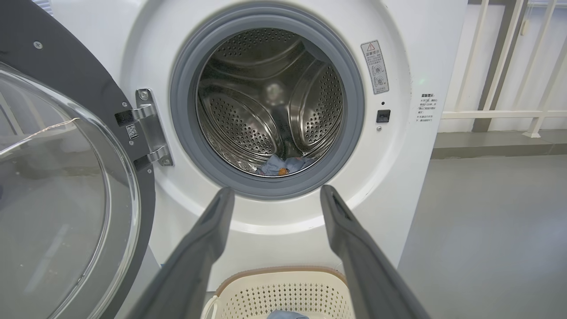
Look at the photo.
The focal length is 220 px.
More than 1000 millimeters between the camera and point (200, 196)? No
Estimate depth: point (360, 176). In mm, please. 423 millimeters
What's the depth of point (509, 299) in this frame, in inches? 20.1 inches
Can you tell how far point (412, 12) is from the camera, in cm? 29.2 centimeters
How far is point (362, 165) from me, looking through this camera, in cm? 41.4 centimeters
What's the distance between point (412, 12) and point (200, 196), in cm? 46.5 centimeters
